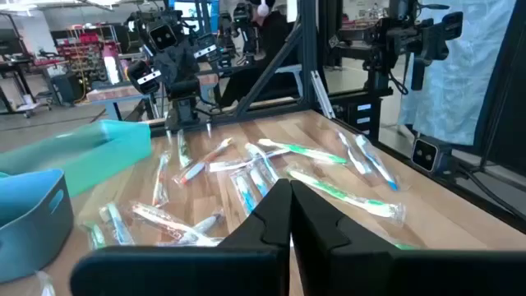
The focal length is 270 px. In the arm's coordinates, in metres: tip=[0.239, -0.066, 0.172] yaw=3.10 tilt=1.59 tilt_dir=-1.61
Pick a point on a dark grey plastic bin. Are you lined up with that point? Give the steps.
Dark grey plastic bin: pixel (35, 219)
Going straight down, the gripper lands: below the picture
Offset right in the picture: about -0.286 m
Offset up in the picture: about 0.163 m
Picture right, in the arm's axes = (cos(yaw), sin(yaw)) = (cos(3.10), sin(3.10)) = (-0.999, 0.042)
Picture up, in the arm's axes = (-sin(yaw), cos(yaw)) = (-0.042, -0.999)
Move = offset right * picture right + offset up * picture up = -0.286 * (-0.999, 0.042) + 0.163 * (-0.042, -0.999) = (0.279, -0.175) m
Target = tip + move = (0.239, -0.066) + (0.279, -0.175) = (0.518, -0.241) m
Distance to move = sqrt(0.279^2 + (-0.175)^2) = 0.329 m
Lined up (within 0.02 m)? 0.329 >= 0.02, so no
